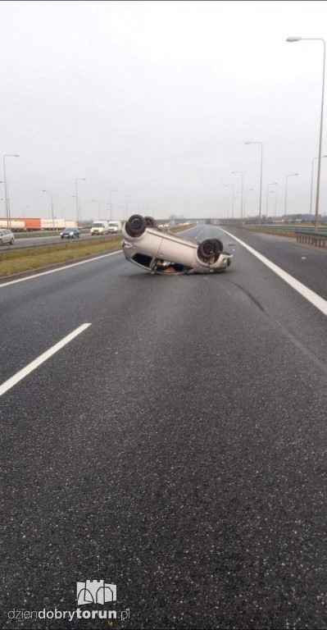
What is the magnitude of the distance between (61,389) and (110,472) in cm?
178

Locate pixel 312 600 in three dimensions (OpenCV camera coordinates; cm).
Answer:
(66, 126, 206)

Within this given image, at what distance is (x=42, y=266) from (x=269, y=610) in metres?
17.1

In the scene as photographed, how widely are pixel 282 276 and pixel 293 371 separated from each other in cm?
922

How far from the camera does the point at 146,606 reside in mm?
2045

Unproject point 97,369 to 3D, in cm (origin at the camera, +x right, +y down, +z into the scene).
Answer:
(-77, 64, 542)

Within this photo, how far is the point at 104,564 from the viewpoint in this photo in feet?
7.50

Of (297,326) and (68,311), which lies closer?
(297,326)

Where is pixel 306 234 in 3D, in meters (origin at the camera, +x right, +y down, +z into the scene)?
(9.64, -5.46, 31.36)

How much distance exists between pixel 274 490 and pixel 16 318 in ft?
21.6

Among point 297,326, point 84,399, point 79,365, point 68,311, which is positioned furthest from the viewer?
point 68,311

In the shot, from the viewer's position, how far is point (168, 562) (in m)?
2.29

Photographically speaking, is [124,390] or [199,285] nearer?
[124,390]

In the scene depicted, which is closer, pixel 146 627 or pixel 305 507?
pixel 146 627

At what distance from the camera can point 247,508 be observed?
2721 millimetres

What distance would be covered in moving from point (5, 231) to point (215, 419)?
130 ft

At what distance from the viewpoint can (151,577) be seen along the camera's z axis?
2.19m

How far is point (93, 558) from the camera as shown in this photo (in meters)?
2.34

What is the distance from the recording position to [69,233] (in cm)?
5216

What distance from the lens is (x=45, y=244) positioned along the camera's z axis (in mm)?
29938

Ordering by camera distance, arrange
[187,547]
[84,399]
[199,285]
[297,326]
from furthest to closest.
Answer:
1. [199,285]
2. [297,326]
3. [84,399]
4. [187,547]

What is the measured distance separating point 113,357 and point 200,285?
737 centimetres

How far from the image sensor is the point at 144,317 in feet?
28.1
